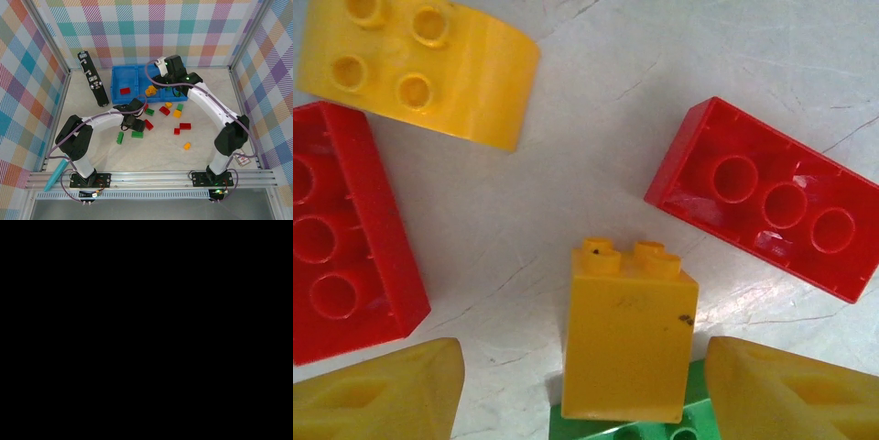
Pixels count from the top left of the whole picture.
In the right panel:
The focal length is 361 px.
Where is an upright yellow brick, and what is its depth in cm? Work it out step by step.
Pixel: (627, 344)
Endpoints: (623, 421), (637, 241)
Span in pixels = sqrt((637 - 623)**2 + (421 - 241)**2) = 181 px
True span ~ 4.8 cm
Distance = focal length * true span / span in pixels = 361 * 4.8 / 181 = 9.6 cm
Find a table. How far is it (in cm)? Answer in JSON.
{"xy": [568, 184], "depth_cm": 11.4}
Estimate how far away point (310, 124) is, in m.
0.089
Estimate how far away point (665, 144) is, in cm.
11.4
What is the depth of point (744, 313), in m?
0.123
